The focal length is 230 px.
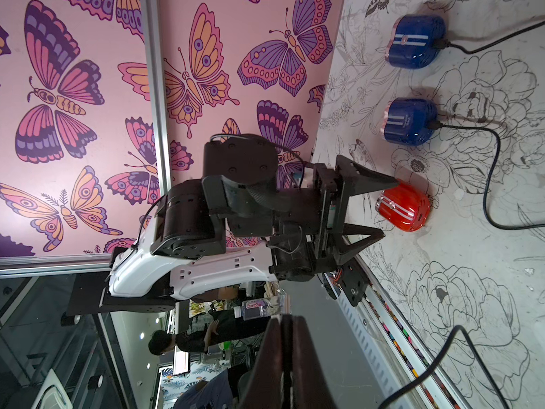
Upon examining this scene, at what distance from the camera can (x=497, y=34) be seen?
0.21 metres

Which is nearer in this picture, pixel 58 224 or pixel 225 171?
pixel 225 171

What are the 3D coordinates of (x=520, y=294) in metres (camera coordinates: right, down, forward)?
(0.226, 0.077, 0.196)

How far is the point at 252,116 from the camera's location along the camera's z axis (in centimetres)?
63.3

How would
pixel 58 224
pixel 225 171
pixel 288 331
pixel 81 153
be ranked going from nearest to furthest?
pixel 288 331
pixel 225 171
pixel 81 153
pixel 58 224

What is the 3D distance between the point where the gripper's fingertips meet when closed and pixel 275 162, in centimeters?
14.2

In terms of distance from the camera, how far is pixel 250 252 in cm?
44.8

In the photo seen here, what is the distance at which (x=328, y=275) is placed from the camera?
1.678 ft

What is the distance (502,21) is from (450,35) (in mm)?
54

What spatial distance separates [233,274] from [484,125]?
0.40 meters

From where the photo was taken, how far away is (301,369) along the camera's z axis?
68mm

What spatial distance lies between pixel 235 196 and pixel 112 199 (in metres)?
0.61

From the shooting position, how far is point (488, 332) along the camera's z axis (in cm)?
22.2

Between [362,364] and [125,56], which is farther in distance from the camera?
[125,56]

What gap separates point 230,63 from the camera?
1.850 ft

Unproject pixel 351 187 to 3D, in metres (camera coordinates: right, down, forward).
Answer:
(0.084, -0.017, 0.240)

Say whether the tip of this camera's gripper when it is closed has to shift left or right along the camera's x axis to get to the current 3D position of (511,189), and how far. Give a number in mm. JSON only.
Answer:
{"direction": "right", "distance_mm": 218}

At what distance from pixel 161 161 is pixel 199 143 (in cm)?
10.5

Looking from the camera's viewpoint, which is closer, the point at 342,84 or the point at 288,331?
the point at 288,331

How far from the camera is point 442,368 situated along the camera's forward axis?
0.27 metres

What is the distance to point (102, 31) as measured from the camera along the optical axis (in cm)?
49.6

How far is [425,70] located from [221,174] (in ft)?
0.96

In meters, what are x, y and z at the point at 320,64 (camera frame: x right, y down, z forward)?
(0.131, -0.350, 0.603)

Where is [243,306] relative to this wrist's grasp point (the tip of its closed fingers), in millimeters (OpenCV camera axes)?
(-104, 276, 707)

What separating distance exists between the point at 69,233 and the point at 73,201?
104mm

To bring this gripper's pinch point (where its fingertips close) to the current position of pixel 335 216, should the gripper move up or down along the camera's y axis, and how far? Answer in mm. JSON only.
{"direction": "up", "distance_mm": 36}

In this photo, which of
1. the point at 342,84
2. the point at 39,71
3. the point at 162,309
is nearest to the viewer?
the point at 162,309
